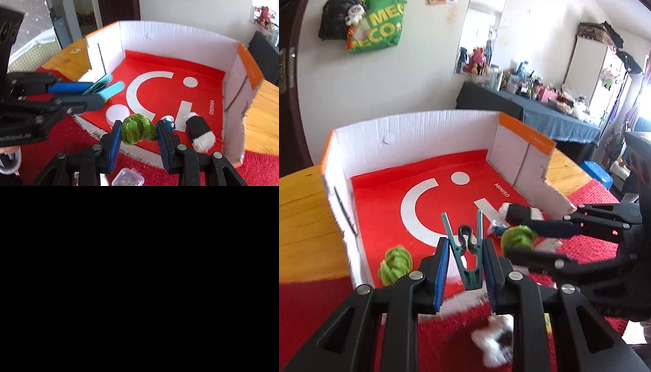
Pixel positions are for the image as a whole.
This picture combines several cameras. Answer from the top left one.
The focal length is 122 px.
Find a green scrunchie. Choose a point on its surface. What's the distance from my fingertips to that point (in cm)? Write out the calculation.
Where the fingertips would meet: at (139, 126), depth ≈ 12.9 cm
Green scrunchie: at (138, 131), depth ≈ 10.6 cm
Forward = object depth - fingertip depth = 10.6 - 12.9 = -2.3 cm
Right of the fingertips ≈ -0.1 cm
Down from the fingertips ≈ -0.1 cm
Distance = sqrt(forward^2 + right^2 + down^2) = sqrt((-2.3)^2 + (-0.1)^2 + (-0.1)^2) = 2.3 cm
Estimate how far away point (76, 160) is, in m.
0.07
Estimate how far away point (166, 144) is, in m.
0.08
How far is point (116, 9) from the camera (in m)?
1.08
